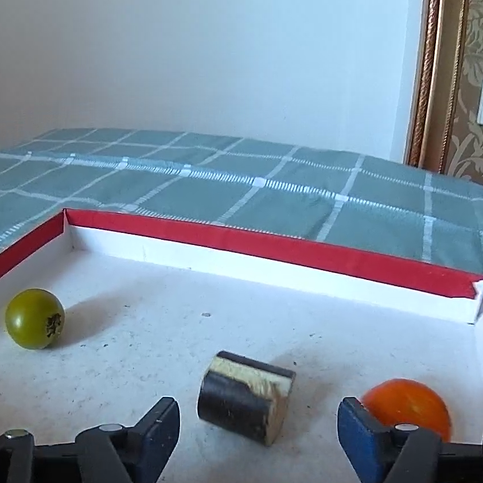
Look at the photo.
Q: For a two-finger grasp, how wide is the cut chunk located at <246, 397>, in centimetres?
A: 3.7 centimetres.
Q: Along the viewing direction, how far away is the orange located at <406, 406>, in centimetres?
A: 16.5 centimetres.
Q: Given the tomato located at <34, 319> and the box located at <206, 255>, return the one closer to the camera.
A: The tomato.
